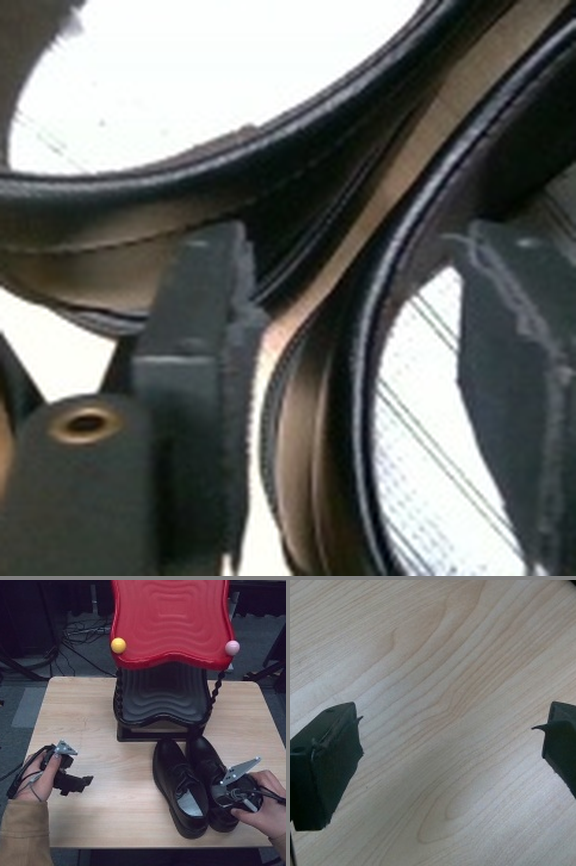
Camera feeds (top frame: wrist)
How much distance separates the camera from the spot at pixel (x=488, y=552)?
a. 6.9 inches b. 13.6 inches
a

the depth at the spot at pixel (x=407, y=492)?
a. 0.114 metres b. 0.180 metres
b

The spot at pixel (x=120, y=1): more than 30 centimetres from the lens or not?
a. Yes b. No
b

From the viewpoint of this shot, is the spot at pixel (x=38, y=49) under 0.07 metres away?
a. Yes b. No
b

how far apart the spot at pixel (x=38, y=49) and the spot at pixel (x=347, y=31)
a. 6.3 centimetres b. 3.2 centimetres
a

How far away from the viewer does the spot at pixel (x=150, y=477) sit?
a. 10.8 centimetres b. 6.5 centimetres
b

